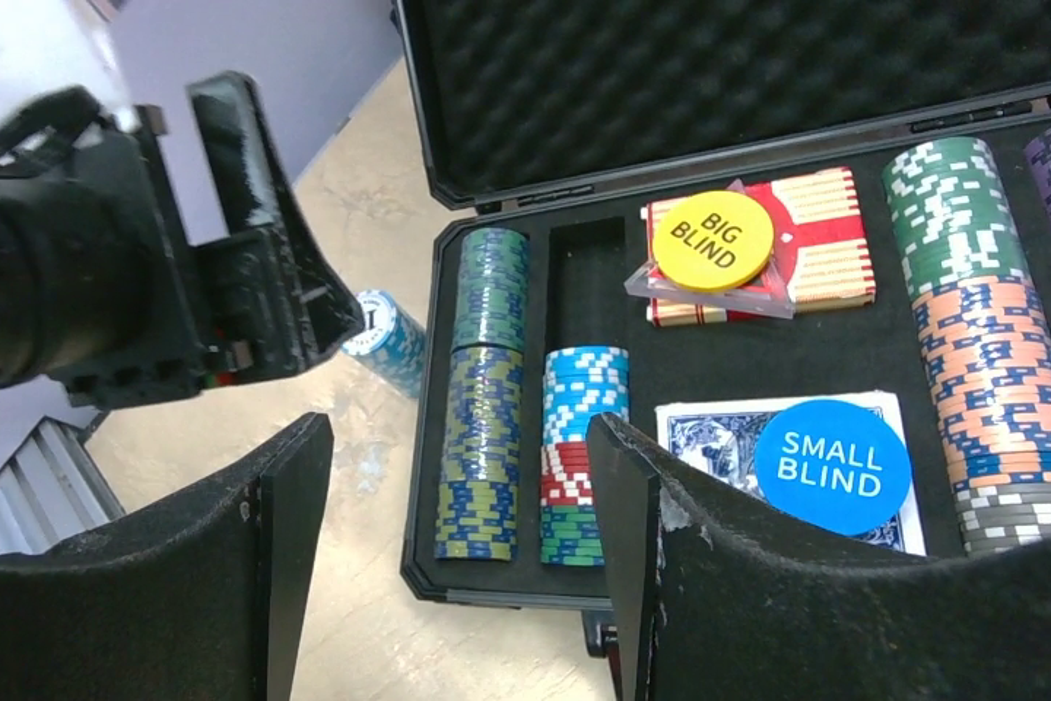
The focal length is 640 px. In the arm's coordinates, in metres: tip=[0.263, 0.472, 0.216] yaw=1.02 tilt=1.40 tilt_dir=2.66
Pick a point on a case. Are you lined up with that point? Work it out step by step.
Case: at (602, 108)
Going straight down, the gripper lands at: (598, 543)
Offset right in the picture ≈ 0.030 m
Offset up in the picture ≈ 0.226 m
Picture right, in the arm's axes = (cos(yaw), sin(yaw)) = (cos(1.02), sin(1.02)) = (0.523, 0.852)
Picture up, in the arm's axes = (-sin(yaw), cos(yaw)) = (-0.852, 0.523)
Move = offset right * picture right + offset up * picture up = 0.030 * (0.523, 0.852) + 0.226 * (-0.852, 0.523) = (-0.177, 0.144) m
Target = tip + move = (0.263, 0.472) + (-0.177, 0.144) = (0.086, 0.616) m
Distance to move = sqrt((-0.177)^2 + 0.144^2) = 0.228 m
Lined up (within 0.02 m)? 0.228 >= 0.02, so no
